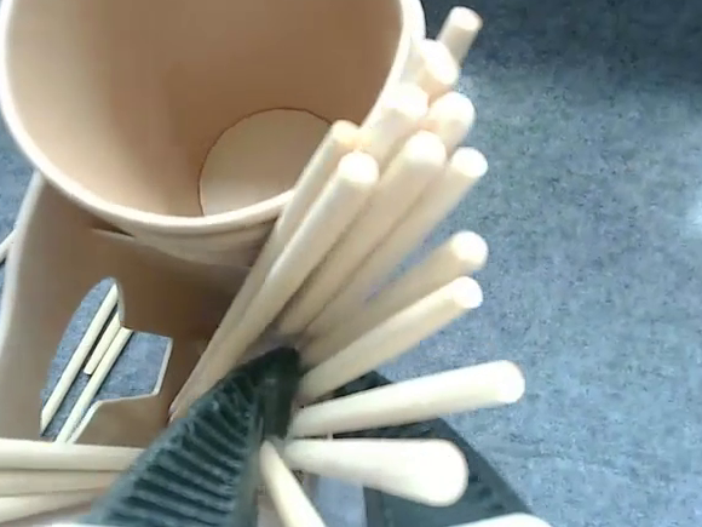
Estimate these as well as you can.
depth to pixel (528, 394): 26.1 centimetres.
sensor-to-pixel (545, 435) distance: 26.0 centimetres.
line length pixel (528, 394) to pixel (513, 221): 8.4 centimetres.
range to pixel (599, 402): 26.3 centimetres.
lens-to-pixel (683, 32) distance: 29.1 centimetres.
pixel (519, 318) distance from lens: 26.5 centimetres.
